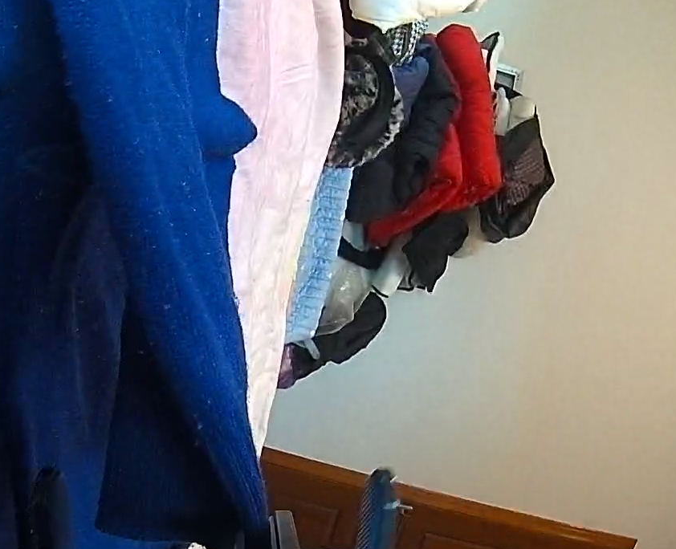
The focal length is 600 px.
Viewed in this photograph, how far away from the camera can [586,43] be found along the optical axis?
219.0cm

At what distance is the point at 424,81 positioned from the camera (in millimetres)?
1565

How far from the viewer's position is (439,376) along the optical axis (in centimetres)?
228.6

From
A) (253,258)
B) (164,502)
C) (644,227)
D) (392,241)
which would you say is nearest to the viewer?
(164,502)

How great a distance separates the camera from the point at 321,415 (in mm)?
2341

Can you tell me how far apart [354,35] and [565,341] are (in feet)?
6.26

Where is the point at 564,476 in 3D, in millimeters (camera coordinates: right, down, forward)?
(959, 785, 2277)

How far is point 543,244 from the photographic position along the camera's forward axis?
2225 mm

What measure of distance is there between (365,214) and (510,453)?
1236 mm

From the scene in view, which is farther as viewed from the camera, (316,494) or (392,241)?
(316,494)

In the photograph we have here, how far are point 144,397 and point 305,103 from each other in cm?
37.6

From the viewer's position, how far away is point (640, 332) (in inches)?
87.12

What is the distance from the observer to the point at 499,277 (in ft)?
7.36

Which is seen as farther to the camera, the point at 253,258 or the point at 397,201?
the point at 397,201

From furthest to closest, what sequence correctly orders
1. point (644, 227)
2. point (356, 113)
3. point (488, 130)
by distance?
point (644, 227) → point (488, 130) → point (356, 113)

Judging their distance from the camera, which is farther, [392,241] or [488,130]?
[392,241]

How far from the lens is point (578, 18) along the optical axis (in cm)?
218.7

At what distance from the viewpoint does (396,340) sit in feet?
7.50

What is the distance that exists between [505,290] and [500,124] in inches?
27.55

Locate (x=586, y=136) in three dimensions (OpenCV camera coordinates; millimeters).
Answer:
(978, -567, 2202)

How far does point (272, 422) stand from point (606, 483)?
144.0cm

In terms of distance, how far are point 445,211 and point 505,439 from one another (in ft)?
3.47

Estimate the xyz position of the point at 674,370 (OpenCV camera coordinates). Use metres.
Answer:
(1.408, 0.327, 2.208)
